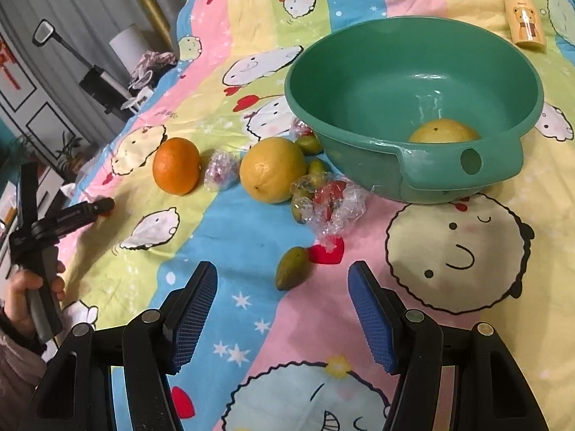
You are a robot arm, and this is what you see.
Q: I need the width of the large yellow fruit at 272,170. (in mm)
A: Around 44 millimeters.
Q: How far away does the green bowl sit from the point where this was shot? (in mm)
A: Around 210 millimeters.
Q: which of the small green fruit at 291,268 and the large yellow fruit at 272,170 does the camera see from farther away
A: The large yellow fruit.
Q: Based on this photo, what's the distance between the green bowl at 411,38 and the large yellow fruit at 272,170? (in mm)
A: Around 207 millimeters.
